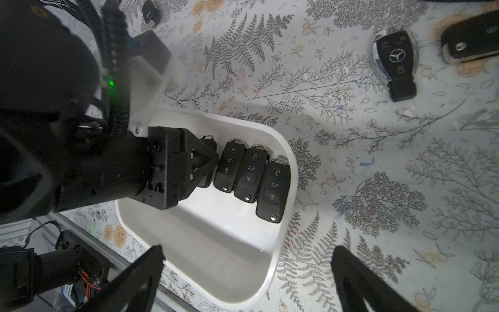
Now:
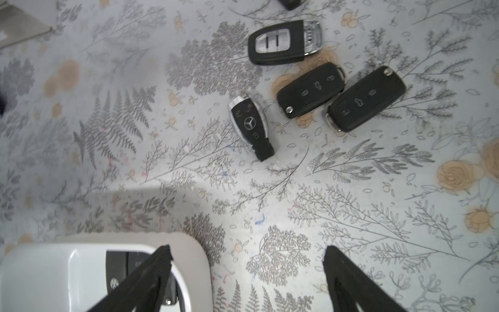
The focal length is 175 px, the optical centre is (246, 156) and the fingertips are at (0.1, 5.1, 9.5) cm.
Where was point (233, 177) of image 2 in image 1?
[349, 112]
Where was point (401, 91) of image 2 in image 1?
out of view
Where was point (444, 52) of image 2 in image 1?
out of view
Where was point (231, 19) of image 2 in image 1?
out of view
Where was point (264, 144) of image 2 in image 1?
[407, 81]
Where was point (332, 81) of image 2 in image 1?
out of view
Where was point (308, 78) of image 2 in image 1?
out of view
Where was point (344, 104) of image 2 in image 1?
out of view
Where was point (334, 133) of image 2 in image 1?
out of view
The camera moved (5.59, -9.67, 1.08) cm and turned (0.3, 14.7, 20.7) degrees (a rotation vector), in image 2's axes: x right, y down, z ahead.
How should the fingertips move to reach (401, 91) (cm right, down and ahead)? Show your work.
Same point in image 1: out of view, so can't triangulate
Depth ≈ 15.7 cm
Right of the camera ≈ 13.9 cm
Down from the camera ≈ -5.4 cm
Offset = (right, down, depth) - fingertips = (13.9, -5.4, 15.7) - (0.1, 5.1, 9.5) = (13.8, -10.5, 6.2) cm
Between the fingers? no
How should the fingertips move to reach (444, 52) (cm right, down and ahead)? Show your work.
Same point in image 1: out of view, so can't triangulate
Depth ≈ 16.5 cm
Right of the camera ≈ 18.8 cm
Down from the camera ≈ -9.2 cm
Offset = (right, down, depth) - fingertips = (18.8, -9.2, 16.5) - (0.1, 5.1, 9.5) = (18.7, -14.3, 7.0) cm
Between the fingers? no
